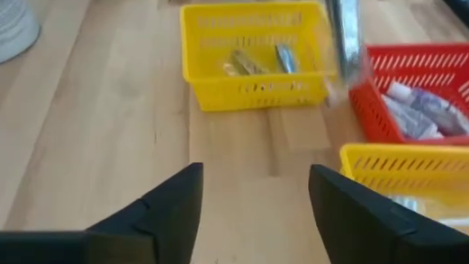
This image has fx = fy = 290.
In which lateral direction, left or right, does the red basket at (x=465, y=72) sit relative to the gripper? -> Right.
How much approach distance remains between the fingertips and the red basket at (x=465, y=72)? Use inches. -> Approximately 8.5in.
